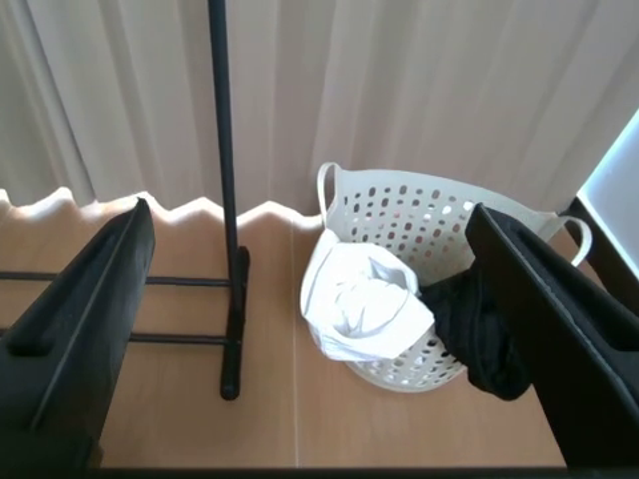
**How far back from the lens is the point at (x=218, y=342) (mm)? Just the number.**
954

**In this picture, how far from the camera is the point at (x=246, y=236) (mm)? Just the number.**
1226

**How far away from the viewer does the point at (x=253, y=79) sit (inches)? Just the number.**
40.1

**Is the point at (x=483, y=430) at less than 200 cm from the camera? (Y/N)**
Y

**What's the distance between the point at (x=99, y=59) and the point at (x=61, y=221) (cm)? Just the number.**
49.4

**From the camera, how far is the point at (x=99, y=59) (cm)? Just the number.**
93.9

